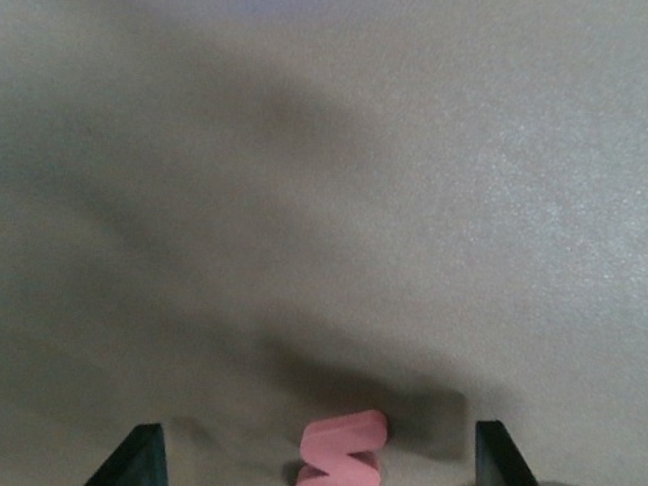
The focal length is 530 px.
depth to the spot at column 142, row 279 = 0.157 meters
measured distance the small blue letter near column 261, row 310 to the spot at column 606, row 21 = not found
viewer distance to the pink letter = 0.150 meters
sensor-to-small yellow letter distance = not in view
